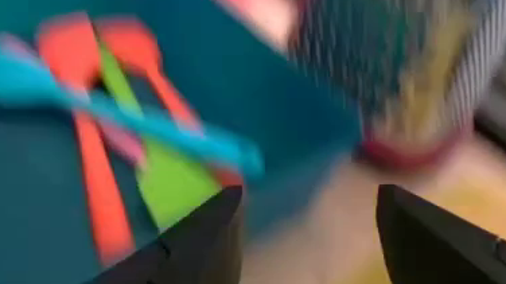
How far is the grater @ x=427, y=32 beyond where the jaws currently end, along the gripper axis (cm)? around 15.4 centimeters
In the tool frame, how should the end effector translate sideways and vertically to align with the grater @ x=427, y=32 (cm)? right: 7.9 centimeters, up: 2.0 centimeters
